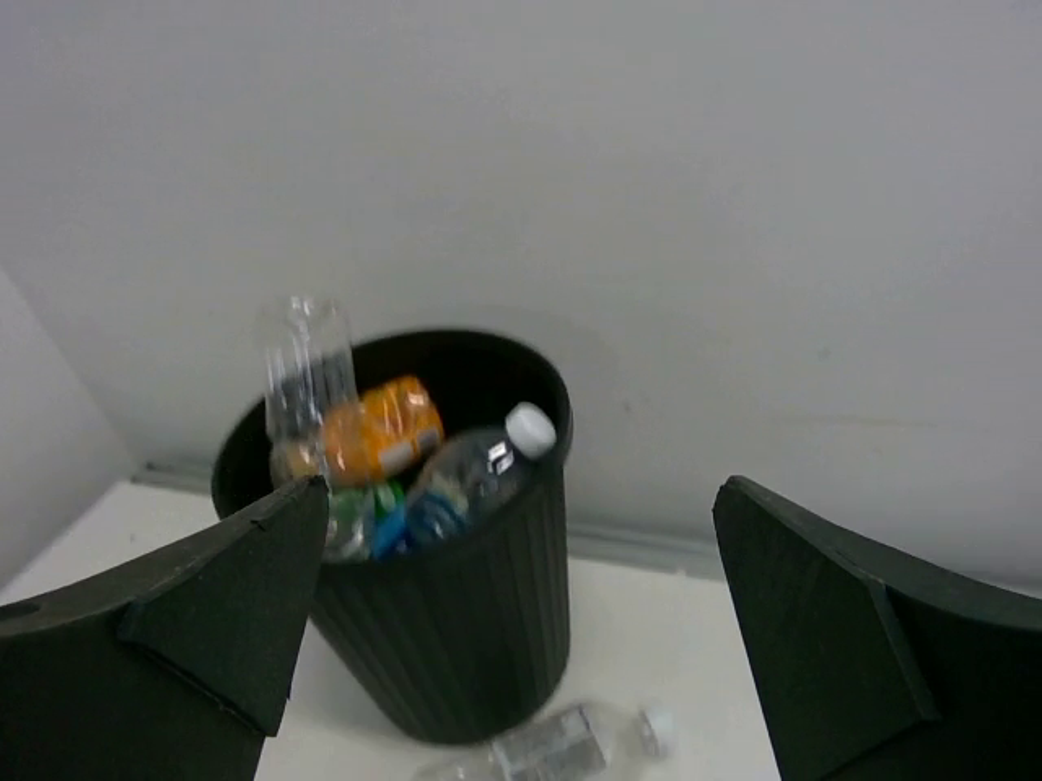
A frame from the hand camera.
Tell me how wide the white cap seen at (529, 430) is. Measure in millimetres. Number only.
34
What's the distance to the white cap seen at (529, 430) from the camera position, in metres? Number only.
0.398
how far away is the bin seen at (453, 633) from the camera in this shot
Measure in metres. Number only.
0.403
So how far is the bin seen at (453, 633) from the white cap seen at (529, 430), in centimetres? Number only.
13.8
